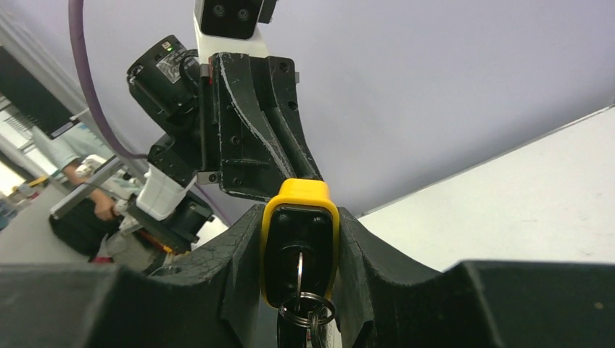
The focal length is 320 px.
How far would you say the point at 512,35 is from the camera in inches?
24.95

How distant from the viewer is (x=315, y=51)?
0.62m

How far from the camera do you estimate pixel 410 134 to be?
2.431 ft

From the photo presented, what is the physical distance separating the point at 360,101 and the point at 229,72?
512 mm

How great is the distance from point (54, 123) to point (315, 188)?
2.775ft

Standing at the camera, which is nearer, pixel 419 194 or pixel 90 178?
pixel 419 194

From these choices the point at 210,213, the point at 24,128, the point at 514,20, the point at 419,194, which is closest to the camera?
the point at 210,213

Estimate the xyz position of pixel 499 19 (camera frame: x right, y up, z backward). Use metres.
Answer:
(0.384, 0.304, -0.615)

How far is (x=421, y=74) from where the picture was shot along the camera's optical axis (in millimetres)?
662

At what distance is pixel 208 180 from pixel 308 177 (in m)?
0.09

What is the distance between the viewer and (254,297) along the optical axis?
11.2 centimetres

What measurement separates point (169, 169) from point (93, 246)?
8.248ft

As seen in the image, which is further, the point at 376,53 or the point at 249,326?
the point at 376,53

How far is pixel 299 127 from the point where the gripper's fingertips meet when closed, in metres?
0.08

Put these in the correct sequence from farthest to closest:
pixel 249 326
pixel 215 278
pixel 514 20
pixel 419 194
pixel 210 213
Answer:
pixel 419 194 → pixel 514 20 → pixel 210 213 → pixel 249 326 → pixel 215 278

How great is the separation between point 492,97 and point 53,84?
0.90 m

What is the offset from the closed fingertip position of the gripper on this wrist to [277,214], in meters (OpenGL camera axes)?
(-0.007, 0.003, 0.033)

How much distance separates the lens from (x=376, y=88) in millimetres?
673

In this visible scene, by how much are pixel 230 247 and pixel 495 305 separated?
7.3 cm

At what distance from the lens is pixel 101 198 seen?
4.688 feet

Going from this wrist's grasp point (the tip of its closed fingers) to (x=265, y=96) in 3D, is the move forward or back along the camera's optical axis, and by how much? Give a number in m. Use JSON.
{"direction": "forward", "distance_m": 0.075}

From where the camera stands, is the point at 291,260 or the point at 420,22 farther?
the point at 420,22

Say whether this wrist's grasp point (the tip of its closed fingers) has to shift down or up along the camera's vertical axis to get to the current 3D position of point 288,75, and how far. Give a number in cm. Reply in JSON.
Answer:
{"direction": "up", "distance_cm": 9.1}

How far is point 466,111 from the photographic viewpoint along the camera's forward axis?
28.33 inches

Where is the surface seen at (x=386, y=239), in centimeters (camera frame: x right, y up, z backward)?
(18.6, -15.1, -71.8)

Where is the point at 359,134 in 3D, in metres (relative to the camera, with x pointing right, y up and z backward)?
(0.125, 0.090, -0.730)

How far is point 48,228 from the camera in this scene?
7.453 feet
